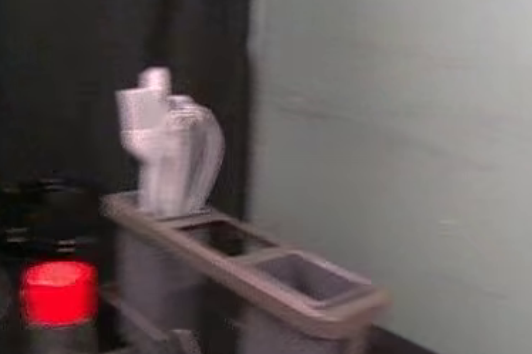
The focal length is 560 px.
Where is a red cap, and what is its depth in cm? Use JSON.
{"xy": [57, 289], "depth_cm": 27.1}
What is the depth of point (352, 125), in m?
0.96
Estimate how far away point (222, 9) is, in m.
1.03
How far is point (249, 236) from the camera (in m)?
0.40
